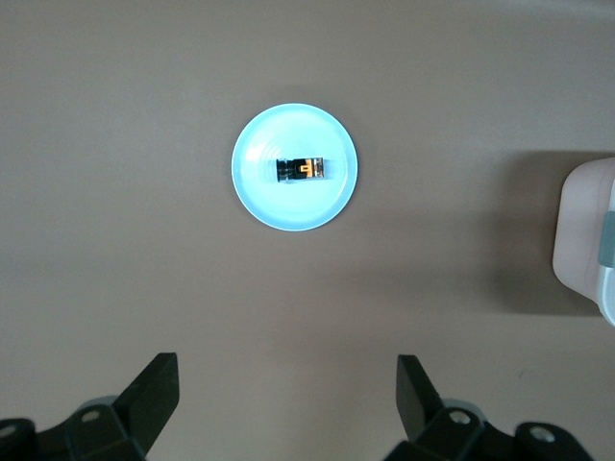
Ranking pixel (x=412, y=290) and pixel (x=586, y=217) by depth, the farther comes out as pixel (x=412, y=290).
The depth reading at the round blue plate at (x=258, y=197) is 22 in.
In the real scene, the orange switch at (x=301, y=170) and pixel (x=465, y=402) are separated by 19 in, point to point.
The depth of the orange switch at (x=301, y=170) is 21 in.
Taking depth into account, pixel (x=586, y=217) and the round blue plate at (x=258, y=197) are 18 in apart.
